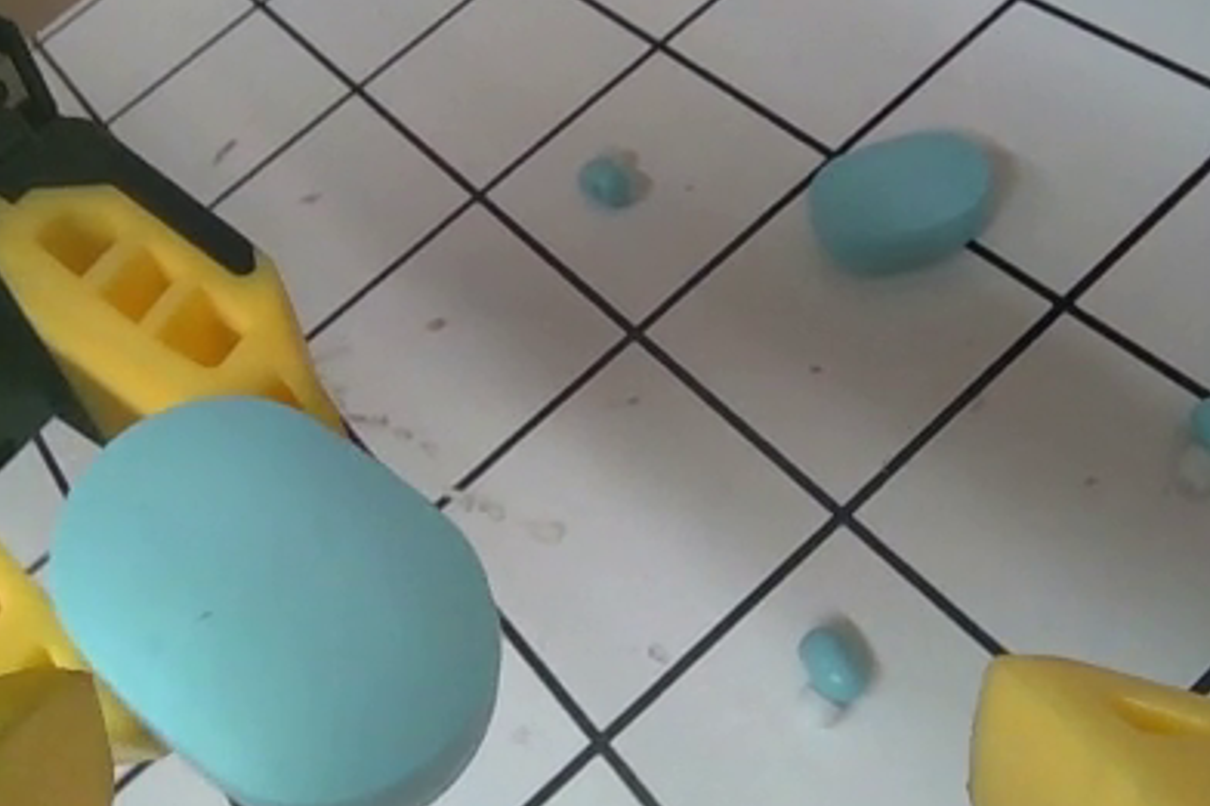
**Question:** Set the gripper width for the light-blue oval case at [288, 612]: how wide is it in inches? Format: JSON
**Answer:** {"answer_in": 1.6}

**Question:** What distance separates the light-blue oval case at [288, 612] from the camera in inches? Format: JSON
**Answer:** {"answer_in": 5.4}

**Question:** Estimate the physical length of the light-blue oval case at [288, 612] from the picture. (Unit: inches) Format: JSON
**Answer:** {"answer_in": 2.3}

